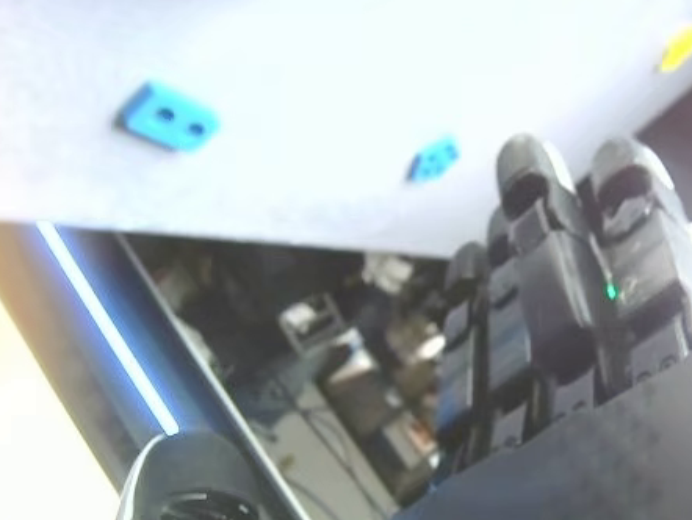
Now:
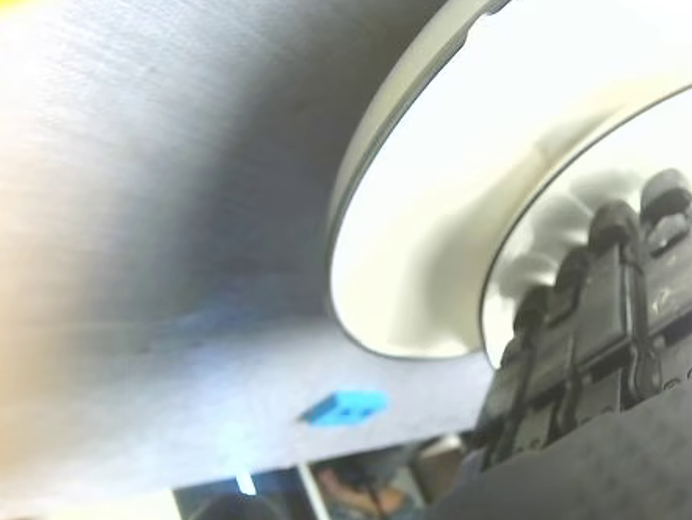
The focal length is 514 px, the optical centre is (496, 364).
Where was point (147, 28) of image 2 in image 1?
out of view
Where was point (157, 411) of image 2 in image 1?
out of view
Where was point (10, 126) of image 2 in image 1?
out of view
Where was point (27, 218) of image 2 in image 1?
out of view
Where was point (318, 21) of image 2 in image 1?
out of view
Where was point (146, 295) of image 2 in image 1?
out of view
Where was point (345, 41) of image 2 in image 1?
out of view
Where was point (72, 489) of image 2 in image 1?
out of view
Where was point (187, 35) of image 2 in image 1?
out of view
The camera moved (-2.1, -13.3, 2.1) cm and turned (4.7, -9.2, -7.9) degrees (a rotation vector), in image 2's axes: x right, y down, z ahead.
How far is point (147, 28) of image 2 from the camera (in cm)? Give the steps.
In image 1: out of view, so can't triangulate
Depth ≈ 8.4 cm
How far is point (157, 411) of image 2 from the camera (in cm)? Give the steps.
In image 1: out of view, so can't triangulate
Depth ≈ 19.8 cm
